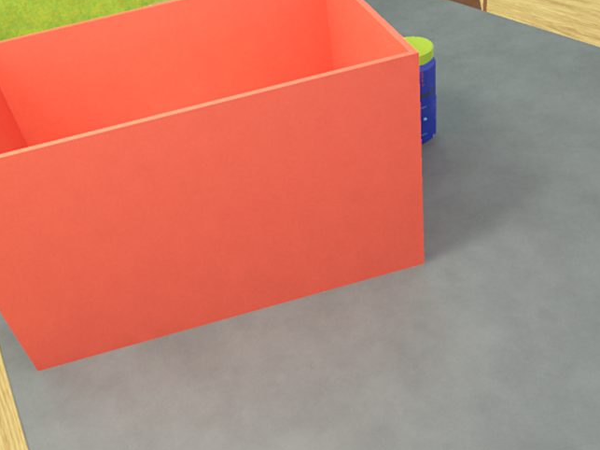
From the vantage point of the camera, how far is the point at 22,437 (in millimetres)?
1394

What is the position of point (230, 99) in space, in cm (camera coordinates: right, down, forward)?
(-5.1, -9.3, 46.0)

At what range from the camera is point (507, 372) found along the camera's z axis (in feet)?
1.654

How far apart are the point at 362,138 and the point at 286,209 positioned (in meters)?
0.088

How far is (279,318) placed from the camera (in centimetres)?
58.3

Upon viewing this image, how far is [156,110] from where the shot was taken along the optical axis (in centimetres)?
72.2

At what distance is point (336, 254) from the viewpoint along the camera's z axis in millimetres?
577

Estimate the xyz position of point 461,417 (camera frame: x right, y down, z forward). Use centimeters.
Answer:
(12.3, 14.6, 47.9)

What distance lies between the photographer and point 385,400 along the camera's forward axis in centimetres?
49.9

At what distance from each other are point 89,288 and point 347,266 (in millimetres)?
234

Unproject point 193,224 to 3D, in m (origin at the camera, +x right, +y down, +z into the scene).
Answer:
(-0.089, 0.000, 0.518)

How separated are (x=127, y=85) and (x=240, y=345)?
329 mm

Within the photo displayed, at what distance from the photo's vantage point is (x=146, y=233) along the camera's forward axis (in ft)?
1.681

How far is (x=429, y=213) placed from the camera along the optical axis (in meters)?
0.670

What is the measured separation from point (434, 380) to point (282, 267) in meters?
0.164

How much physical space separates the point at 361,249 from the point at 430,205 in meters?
0.136

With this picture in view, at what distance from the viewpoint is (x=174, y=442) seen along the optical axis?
49.6 cm

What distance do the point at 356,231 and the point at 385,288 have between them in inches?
2.68
